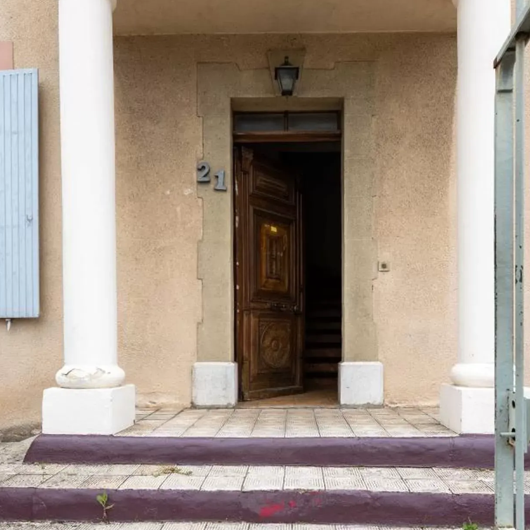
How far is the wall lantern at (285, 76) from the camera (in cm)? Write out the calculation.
Opposite edges: (287, 56), (286, 96)
True size ≈ 33.0 cm
Size in pixels = sqrt((287 - 286)^2 + (96 - 56)^2) = 40 px
Focal length ≈ 590 px
Distance = focal length * true size / size in pixels = 590 * 33.0 / 40 = 486.8 cm
